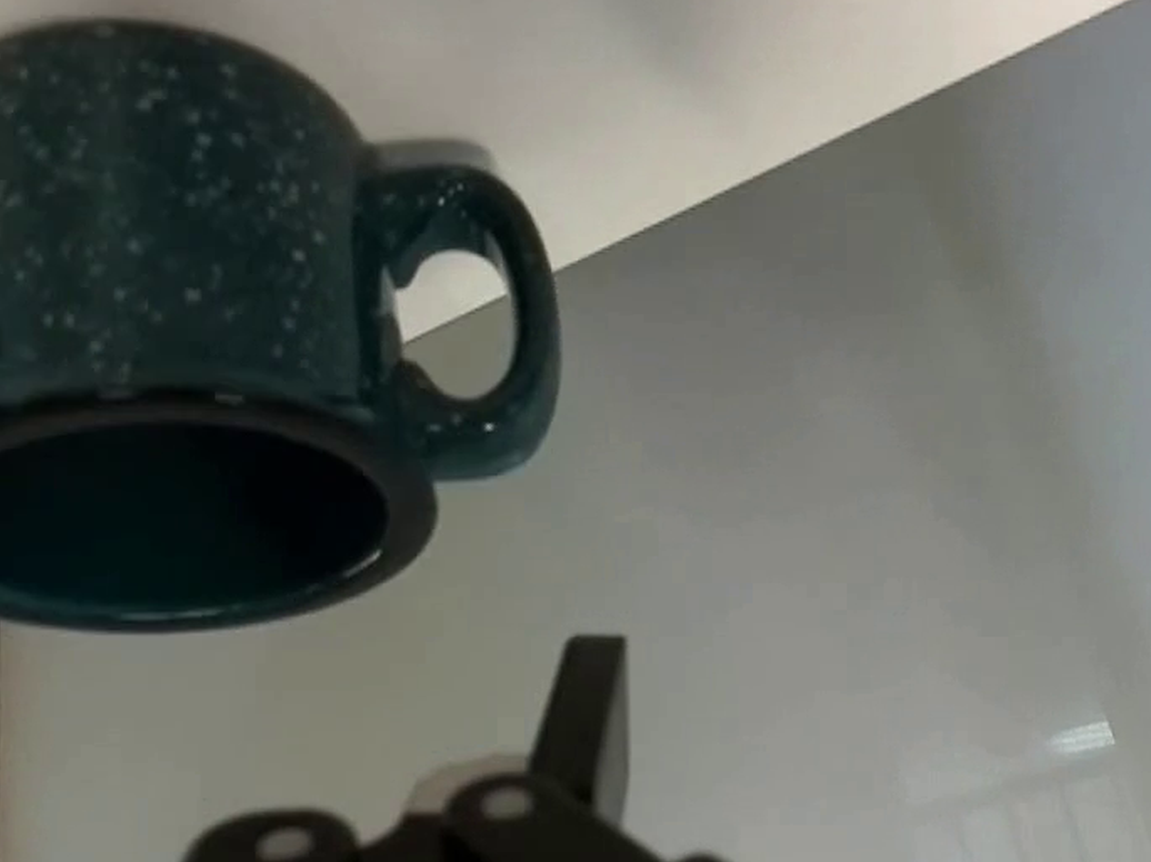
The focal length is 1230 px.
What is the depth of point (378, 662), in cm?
113.1
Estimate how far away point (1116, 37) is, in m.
0.968
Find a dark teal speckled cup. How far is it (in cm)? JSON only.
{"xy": [140, 226], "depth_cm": 21.6}
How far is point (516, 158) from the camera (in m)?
0.292
